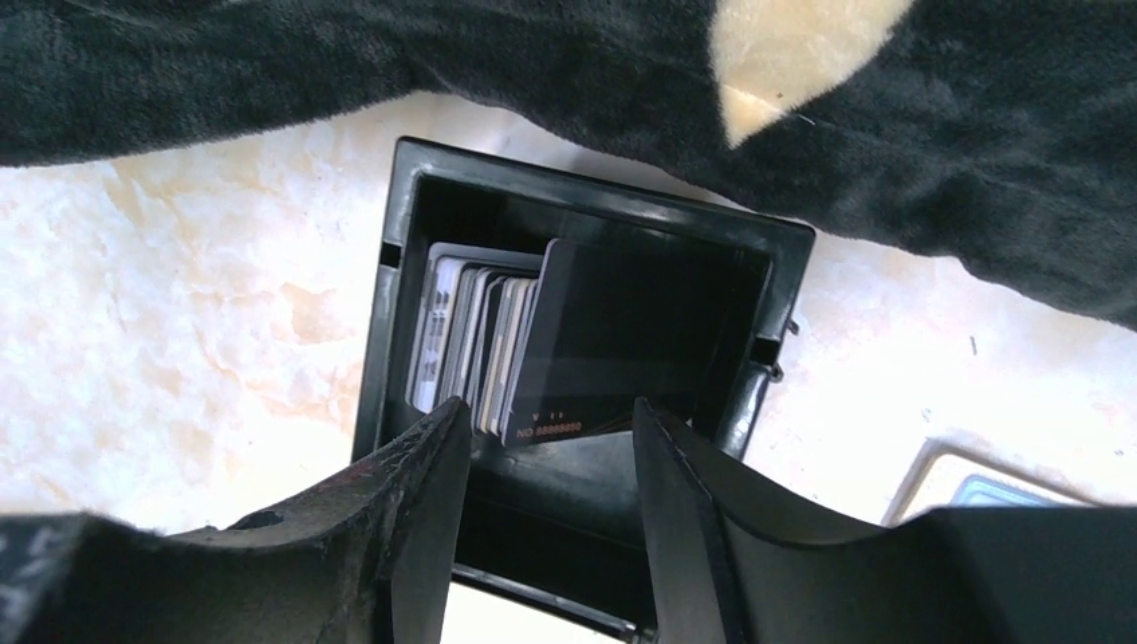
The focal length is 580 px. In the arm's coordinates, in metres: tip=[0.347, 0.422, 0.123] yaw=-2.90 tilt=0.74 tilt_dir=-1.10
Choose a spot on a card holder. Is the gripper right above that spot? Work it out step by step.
Card holder: pixel (550, 535)
Going straight down, the gripper lands at: (577, 376)
Error right in the image ≈ -0.022 m
Error up in the image ≈ -0.089 m
Image right, in the arm's axes = (cos(yaw), sin(yaw)) = (cos(-2.90), sin(-2.90)) = (-0.971, -0.239)
Image up, in the arm's axes = (-sin(yaw), cos(yaw)) = (0.239, -0.971)
Move = error right × image right + error up × image up = -0.022 × (-0.971, -0.239) + (-0.089) × (0.239, -0.971) = (0.000, 0.092) m
Goal = tip + move = (0.347, 0.422) + (0.000, 0.092) = (0.347, 0.514) m
Length of the move = √(0.000² + 0.092²) = 0.092 m
Lined up (within 0.02 m)? 0.092 ≥ 0.02, so no
